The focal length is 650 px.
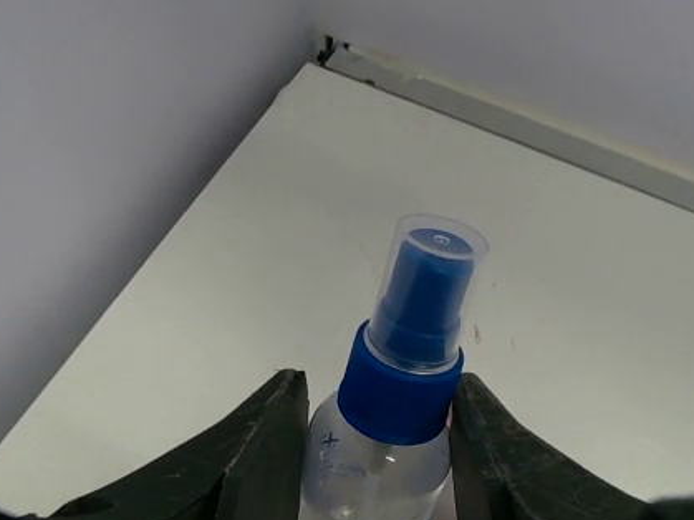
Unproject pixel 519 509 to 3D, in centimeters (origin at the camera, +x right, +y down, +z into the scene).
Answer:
(1.8, 2.7, 6.6)

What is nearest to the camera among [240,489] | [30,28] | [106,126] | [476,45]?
[240,489]

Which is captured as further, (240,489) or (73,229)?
(73,229)

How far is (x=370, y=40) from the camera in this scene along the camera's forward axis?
47.1cm

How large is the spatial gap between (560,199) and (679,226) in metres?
0.073

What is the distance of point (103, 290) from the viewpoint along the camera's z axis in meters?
0.371

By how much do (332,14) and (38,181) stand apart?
0.247m

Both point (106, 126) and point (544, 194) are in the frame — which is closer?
point (106, 126)

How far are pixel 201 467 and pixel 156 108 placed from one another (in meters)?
0.308

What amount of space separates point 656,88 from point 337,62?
216 mm

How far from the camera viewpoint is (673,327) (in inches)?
13.24

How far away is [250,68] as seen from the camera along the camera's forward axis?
433mm

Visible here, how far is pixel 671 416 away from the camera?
0.309m

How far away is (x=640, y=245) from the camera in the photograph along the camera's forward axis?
0.365 meters

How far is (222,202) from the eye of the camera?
1.278ft

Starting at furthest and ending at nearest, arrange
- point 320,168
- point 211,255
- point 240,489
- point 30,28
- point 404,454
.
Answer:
point 320,168, point 211,255, point 30,28, point 404,454, point 240,489

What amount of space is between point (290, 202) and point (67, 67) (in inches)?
5.30

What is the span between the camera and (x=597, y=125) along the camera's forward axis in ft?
1.387

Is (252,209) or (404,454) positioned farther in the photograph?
(252,209)

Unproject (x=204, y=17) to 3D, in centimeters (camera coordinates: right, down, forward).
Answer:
(-7.7, -13.2, 37.2)

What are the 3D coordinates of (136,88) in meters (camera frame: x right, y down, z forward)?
(-0.106, -0.086, 0.346)

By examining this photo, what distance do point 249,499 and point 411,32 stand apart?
1.339 feet

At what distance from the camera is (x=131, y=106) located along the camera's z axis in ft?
1.137
